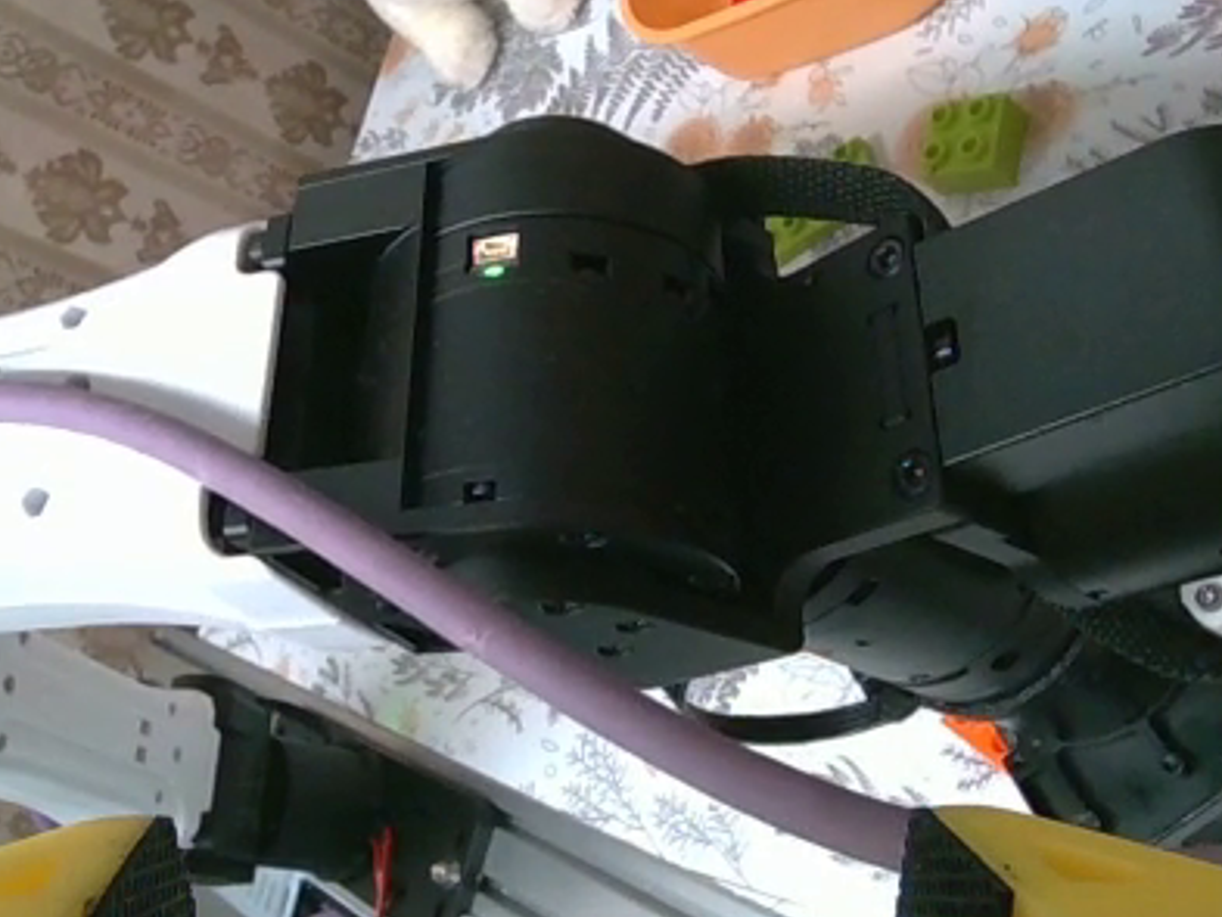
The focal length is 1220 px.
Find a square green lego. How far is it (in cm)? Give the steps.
Position in the image: (974, 138)
Endpoints: (925, 144), (1021, 144)
Apparent size = 1021 − 925 = 96 px
True size ≈ 3.5 cm
Distance from the camera = focal length × true size ÷ apparent size = 1220 × 3.5 ÷ 96 = 44.5 cm
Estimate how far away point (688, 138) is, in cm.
61.4
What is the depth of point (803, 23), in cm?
51.5
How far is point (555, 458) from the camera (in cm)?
16.2
